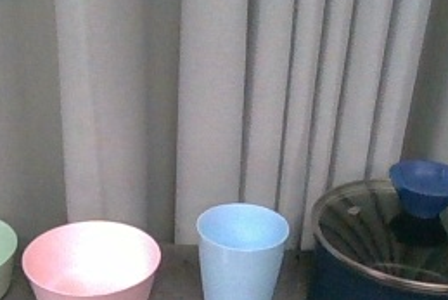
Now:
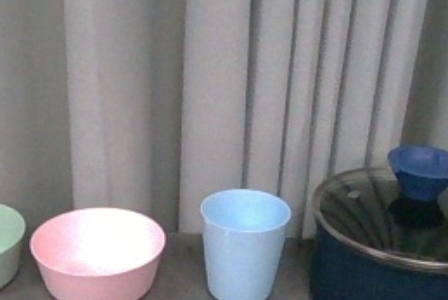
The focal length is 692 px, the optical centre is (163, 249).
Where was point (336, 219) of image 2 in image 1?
[335, 235]
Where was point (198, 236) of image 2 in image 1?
[194, 249]
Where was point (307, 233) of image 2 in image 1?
[305, 244]
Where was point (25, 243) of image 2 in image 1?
[16, 259]
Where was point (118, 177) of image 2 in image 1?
[112, 187]
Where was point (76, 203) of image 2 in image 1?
[70, 215]
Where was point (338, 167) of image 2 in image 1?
[338, 176]
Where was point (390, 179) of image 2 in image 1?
[390, 193]
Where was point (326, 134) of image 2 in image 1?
[325, 144]
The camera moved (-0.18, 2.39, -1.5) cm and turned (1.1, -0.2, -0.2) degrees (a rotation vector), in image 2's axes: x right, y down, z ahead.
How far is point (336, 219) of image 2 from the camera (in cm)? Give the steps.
Match in image 1: (335, 235)
Lens distortion: small
With the camera's turn undone = (335, 235) rotated by (-1.1, 0.2, 0.2) degrees = (338, 249)
Parallax in y = 249 - 219 = 30 px
Pixels from centre = 249 - 249 = 0 px
Depth = (focal length * move down - pixels from centre * move ahead) / parallax = (692 * 2.39 - 0 * (-1.5)) / 30 = (1653.88 - 0) / 30 = 1653.88 / 30 = 55.1 cm
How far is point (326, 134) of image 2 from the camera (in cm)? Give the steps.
Match in image 1: (325, 144)
Lens distortion: small
With the camera's turn undone = (325, 144) rotated by (-1.1, 0.2, 0.2) degrees = (327, 158)
Parallax in y = 158 - 134 = 24 px
Pixels from centre = 158 - 249 = -91 px
Depth = (focal length * move down - pixels from centre * move ahead) / parallax = (692 * 2.39 - (-91) * (-1.5)) / 24 = (1653.88 - 136.5) / 24 = 1517.38 / 24 = 63.2 cm
